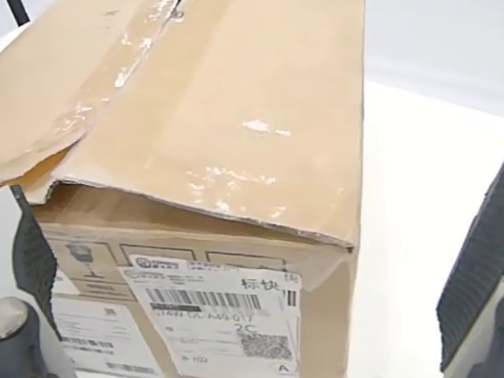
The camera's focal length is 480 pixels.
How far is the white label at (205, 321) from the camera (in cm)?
24.6
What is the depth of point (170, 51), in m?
0.273
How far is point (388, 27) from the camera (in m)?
1.794
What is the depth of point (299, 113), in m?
0.235
